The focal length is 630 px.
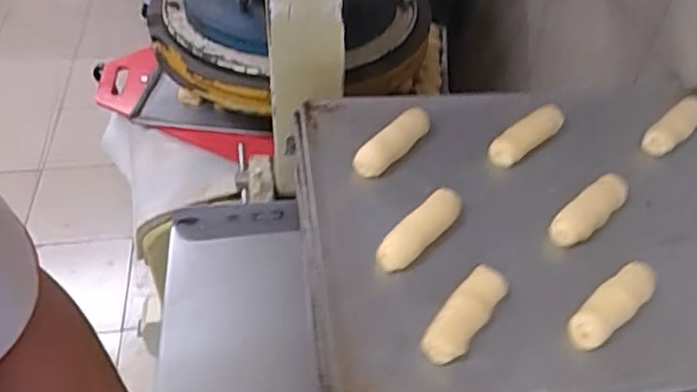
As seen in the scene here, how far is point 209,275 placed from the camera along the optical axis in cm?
70.2

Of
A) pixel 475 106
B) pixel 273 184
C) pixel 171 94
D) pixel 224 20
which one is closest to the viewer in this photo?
pixel 475 106

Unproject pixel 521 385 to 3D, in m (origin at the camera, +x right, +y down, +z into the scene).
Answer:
(0.122, 0.134, 0.447)

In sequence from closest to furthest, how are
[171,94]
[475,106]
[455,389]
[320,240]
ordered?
[455,389] → [320,240] → [475,106] → [171,94]

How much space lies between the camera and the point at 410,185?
0.565m

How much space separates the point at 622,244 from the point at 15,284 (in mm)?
449

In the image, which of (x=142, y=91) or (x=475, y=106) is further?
(x=142, y=91)

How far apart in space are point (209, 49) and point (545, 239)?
517mm

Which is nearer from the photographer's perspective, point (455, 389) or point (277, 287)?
point (455, 389)

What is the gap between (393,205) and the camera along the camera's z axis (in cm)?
55.4

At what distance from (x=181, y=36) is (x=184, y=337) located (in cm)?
41.8

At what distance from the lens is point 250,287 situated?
68.4cm

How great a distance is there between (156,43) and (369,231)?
517 millimetres

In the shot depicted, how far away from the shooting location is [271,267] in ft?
2.295

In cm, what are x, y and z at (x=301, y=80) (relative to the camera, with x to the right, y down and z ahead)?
(-5.5, -13.6, 74.7)

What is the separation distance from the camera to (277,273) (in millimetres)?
693

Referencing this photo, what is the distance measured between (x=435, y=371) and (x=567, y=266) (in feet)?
0.505

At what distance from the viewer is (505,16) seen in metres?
1.347

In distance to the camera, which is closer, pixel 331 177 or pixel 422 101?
pixel 331 177

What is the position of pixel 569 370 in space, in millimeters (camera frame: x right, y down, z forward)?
(159, 126, 455)

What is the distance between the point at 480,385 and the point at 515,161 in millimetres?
236

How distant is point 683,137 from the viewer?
0.630m

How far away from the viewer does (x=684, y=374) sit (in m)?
0.447
